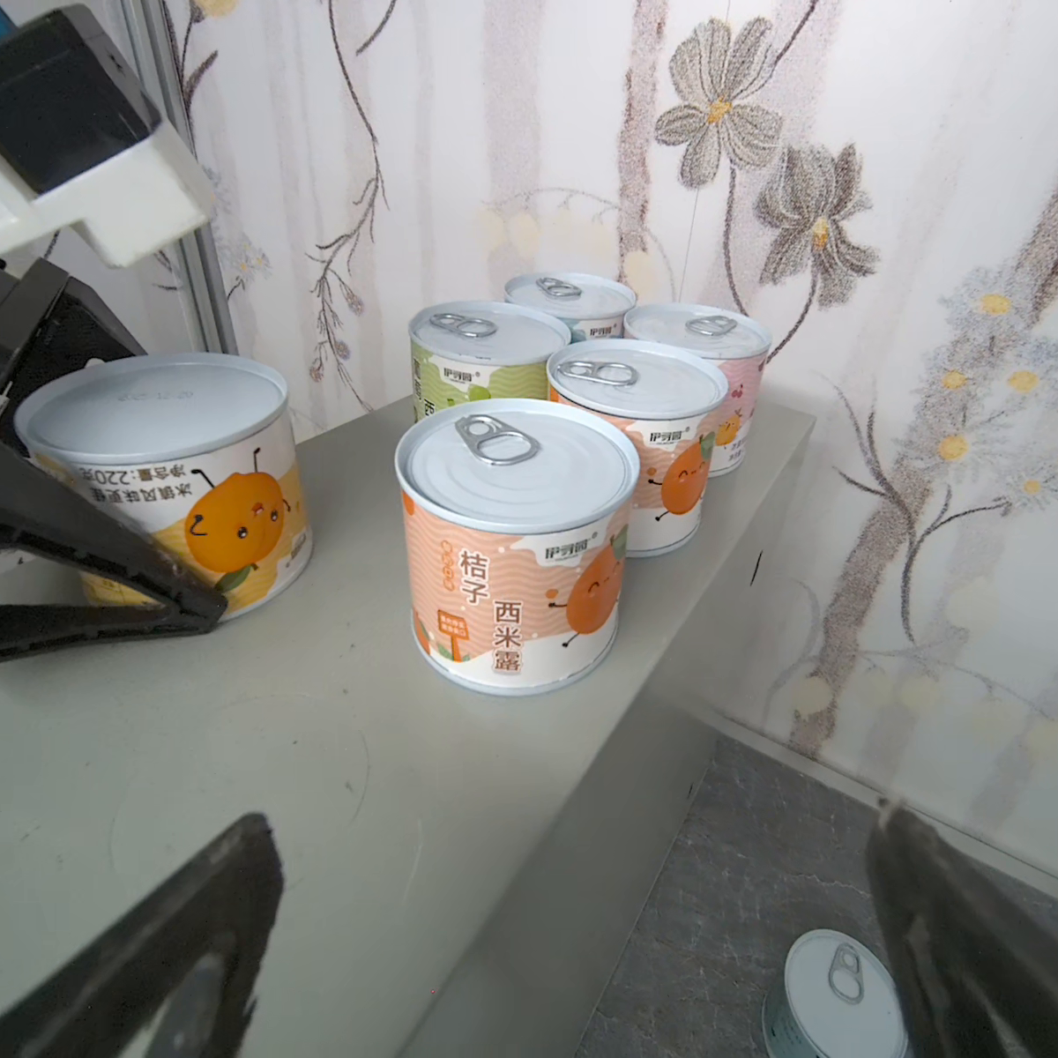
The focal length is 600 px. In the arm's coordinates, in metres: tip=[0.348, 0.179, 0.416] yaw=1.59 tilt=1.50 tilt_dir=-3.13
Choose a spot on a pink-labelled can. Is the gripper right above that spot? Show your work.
Pink-labelled can: pixel (651, 387)
Spot straight below the gripper: (546, 1019)
Offset right in the picture ≈ 0.034 m
Offset up in the picture ≈ 0.176 m
Picture right, in the arm's axes = (cos(yaw), sin(yaw)) = (cos(1.59), sin(1.59)) = (-0.019, 1.000)
Picture up, in the arm's axes = (-sin(yaw), cos(yaw)) = (-1.000, -0.019)
Move = offset right · picture right + offset up · picture up = 0.034 · (-0.019, 1.000) + 0.176 · (-1.000, -0.019) = (-0.177, 0.031) m
New position = tip + move = (0.348, 0.179) + (-0.177, 0.031) = (0.171, 0.210) m
Distance to move = √((-0.177)² + 0.031²) = 0.180 m
Lined up (within 0.02 m)? 0.180 ≥ 0.02, so no
